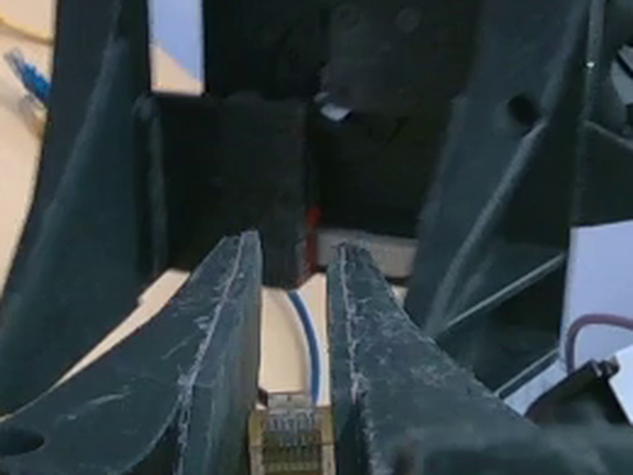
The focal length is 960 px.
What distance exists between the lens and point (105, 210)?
22.0 cm

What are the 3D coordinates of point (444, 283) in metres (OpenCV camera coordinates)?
(0.024, 0.008, 0.178)

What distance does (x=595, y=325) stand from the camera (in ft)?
2.806

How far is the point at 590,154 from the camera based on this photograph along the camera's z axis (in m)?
0.293

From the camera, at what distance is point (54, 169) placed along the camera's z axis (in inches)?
8.14

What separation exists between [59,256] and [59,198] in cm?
1.2

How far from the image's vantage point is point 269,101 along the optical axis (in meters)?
0.237

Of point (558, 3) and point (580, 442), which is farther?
point (558, 3)

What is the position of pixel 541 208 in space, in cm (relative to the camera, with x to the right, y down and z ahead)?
(4.9, -0.7, 20.7)

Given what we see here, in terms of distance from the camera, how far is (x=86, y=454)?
0.236ft

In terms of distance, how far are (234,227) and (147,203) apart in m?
0.024

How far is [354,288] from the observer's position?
11.8 cm

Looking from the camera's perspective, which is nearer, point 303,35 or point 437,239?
point 437,239

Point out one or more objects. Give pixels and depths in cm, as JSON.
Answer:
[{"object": "yellow plug", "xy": [290, 471], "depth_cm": 12.5}]

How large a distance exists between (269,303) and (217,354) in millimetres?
531

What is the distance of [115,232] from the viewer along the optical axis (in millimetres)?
226

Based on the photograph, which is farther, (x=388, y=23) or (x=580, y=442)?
(x=388, y=23)
